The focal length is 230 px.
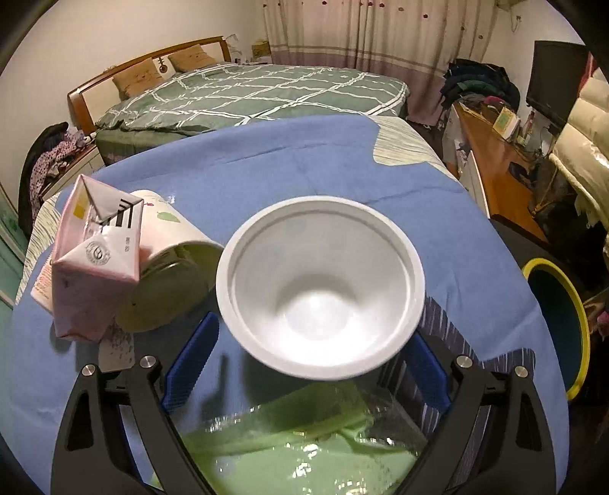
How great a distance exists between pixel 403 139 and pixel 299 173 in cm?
16.4

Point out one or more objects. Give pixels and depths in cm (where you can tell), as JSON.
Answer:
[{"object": "paper cup", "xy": [171, 281], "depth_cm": 11.7}, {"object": "blue tablecloth", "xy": [304, 167], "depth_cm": 22.9}, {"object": "white bowl", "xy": [321, 291], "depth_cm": 14.4}, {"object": "pink carton", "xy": [91, 263]}, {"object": "crumpled green plastic wrapper", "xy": [304, 457]}]

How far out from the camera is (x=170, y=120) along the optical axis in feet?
2.927

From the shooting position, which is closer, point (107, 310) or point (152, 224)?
point (107, 310)

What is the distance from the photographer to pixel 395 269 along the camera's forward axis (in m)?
0.113

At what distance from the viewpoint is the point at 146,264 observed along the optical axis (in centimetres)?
9.8

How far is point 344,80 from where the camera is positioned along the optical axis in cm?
129.3

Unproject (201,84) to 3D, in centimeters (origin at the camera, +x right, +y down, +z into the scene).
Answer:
(-83.2, -137.6, 144.0)

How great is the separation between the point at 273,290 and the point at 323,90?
4.356ft

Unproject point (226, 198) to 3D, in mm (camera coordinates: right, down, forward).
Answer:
(-70, -48, 204)

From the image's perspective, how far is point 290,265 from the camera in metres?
0.136

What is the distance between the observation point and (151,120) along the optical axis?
959 millimetres

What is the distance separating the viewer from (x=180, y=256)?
0.116 m

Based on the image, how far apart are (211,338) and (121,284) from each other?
1.96 inches

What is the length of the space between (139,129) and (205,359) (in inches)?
56.27

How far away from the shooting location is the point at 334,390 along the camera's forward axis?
11.2cm

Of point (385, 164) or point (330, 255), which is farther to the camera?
point (385, 164)
